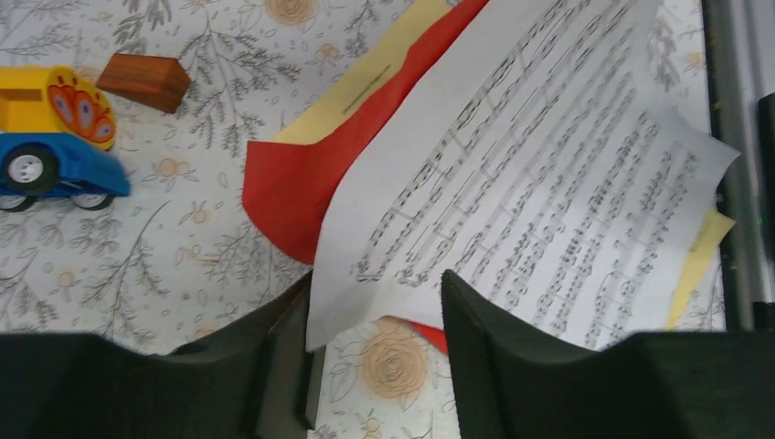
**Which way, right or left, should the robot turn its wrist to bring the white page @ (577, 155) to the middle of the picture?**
Right.

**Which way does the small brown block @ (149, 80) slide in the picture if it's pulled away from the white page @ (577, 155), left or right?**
Left.

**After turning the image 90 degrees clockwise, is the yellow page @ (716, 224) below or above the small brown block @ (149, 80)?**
Below.

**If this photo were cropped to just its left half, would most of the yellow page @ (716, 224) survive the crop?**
No.

